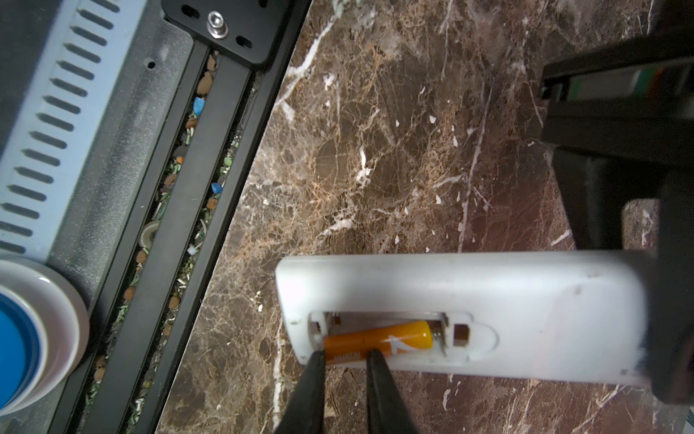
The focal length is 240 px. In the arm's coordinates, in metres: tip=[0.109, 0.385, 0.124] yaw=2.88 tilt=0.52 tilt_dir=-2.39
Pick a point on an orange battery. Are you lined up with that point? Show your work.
Orange battery: at (403, 338)
Spot straight below the gripper: (341, 363)
Gap right in the image ~ 0.021 m
Gap up in the image ~ 0.010 m
Image right, in the arm's axes = (cos(yaw), sin(yaw)) = (cos(2.88), sin(2.88)) = (-0.966, 0.259)
Image up, in the arm's axes = (-sin(yaw), cos(yaw)) = (-0.259, -0.966)
Move = gap right * image right + gap up * image up = 0.021 * (-0.966, 0.259) + 0.010 * (-0.259, -0.966) = (-0.023, -0.004) m
Target = tip + move = (0.109, 0.385) + (-0.023, -0.004) = (0.086, 0.381) m
Length of the move = sqrt((-0.023)**2 + (-0.004)**2) = 0.023 m
Lined up (within 0.02 m)? 0.023 >= 0.02, so no
